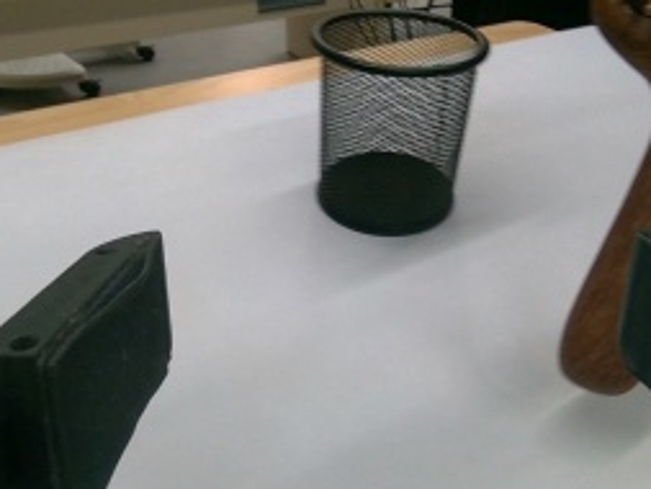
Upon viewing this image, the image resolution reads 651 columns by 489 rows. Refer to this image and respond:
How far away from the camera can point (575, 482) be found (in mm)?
199

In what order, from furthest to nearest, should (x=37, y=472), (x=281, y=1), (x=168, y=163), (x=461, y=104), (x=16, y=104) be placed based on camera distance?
(x=16, y=104) > (x=281, y=1) > (x=168, y=163) > (x=461, y=104) > (x=37, y=472)

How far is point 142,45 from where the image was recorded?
2075 millimetres

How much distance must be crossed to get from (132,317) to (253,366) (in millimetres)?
160

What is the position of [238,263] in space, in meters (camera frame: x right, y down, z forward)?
(-0.045, 0.010, 0.290)

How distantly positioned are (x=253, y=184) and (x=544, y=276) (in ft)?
0.581

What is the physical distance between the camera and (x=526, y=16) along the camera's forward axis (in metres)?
1.308

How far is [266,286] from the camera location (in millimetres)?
276

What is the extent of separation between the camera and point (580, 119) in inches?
16.62

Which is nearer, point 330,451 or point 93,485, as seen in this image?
point 93,485

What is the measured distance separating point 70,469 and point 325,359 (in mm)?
178

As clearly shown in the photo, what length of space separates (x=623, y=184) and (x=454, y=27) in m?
0.155

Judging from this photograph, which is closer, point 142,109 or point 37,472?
point 37,472

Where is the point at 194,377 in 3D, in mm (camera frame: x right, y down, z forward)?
(-54, 55, 234)

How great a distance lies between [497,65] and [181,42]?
1919 mm

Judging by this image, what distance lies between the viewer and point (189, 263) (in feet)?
0.949

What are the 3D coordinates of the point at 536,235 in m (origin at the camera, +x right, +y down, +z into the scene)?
(0.118, -0.005, 0.310)

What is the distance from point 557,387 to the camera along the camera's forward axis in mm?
231

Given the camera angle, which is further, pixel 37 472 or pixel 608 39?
pixel 608 39

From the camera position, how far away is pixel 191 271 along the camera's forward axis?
0.934 feet

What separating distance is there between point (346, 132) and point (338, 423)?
0.142 meters

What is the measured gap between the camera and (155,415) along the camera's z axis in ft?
0.719

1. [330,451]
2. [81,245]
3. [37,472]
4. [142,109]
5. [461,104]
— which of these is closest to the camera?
[37,472]
